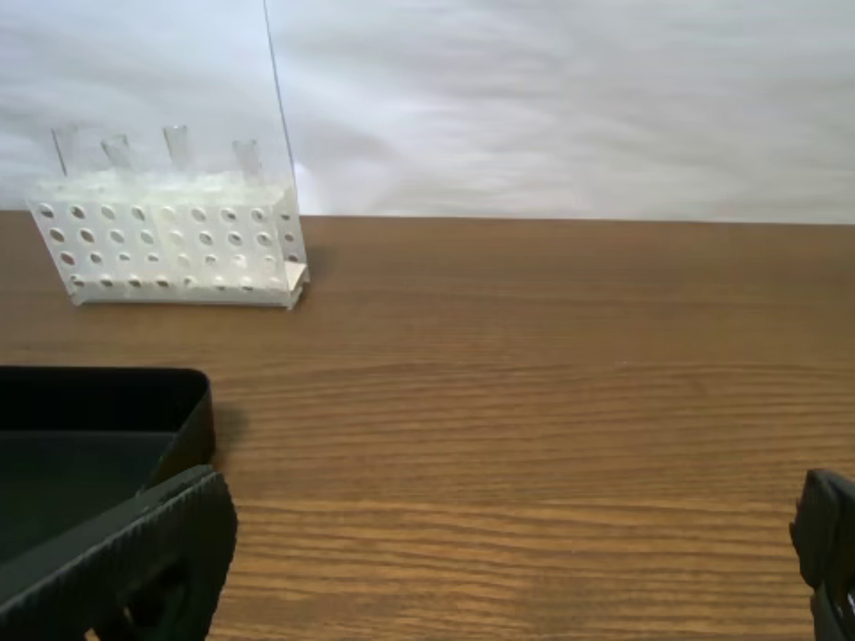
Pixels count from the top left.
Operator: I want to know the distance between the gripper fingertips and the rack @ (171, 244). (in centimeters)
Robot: 43.8 cm
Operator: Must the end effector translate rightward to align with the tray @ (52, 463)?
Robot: Nope
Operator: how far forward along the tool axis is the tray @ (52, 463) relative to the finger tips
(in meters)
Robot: 0.138 m
